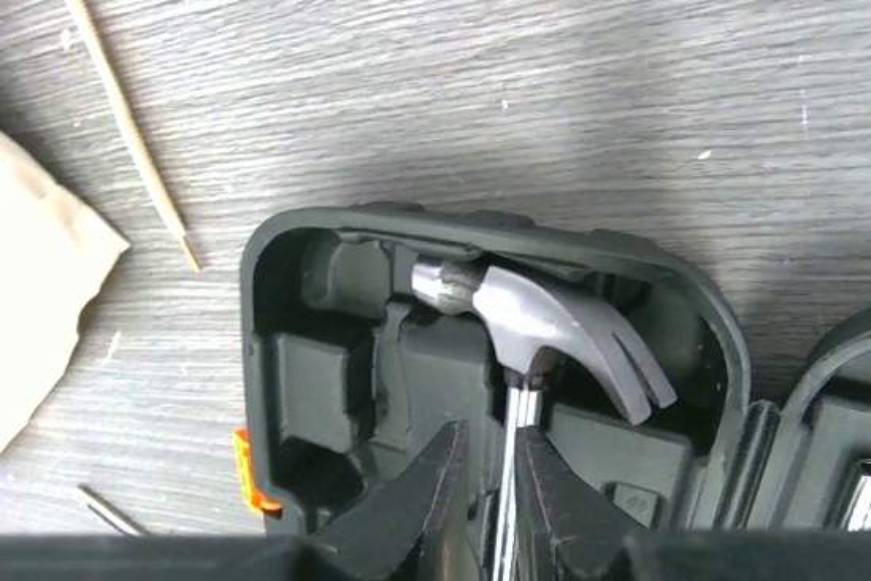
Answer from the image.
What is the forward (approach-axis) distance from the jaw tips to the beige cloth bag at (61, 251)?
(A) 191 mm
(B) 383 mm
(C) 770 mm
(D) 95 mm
(D) 95 mm
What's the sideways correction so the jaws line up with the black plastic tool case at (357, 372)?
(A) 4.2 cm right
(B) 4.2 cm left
(B) 4.2 cm left
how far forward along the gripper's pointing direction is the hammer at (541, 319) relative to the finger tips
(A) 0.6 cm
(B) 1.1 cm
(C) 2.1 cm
(C) 2.1 cm
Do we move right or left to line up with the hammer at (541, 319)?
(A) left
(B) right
(B) right
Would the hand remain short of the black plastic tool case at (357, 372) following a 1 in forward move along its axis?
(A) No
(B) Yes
(B) Yes
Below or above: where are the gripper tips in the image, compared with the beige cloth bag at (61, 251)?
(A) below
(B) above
(A) below
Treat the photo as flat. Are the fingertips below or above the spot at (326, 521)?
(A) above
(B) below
(A) above
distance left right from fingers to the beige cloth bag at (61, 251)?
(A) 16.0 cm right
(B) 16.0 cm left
(B) 16.0 cm left
